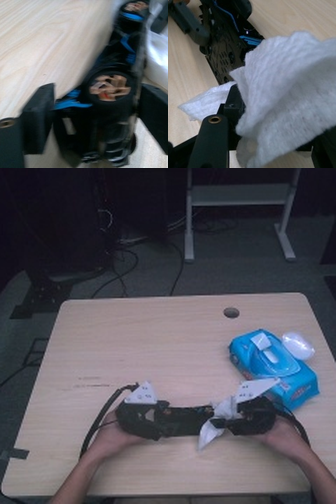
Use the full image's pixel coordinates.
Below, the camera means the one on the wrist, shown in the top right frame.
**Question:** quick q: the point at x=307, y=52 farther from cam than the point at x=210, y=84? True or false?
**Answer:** False

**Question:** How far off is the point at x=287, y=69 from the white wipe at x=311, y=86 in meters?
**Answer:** 0.012 m

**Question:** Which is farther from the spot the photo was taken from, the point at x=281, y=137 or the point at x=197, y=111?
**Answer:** The point at x=197, y=111

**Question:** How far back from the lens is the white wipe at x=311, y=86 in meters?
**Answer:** 0.061 m

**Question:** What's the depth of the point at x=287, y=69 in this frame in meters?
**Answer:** 0.064 m

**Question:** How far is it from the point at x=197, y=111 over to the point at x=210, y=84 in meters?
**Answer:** 0.065 m

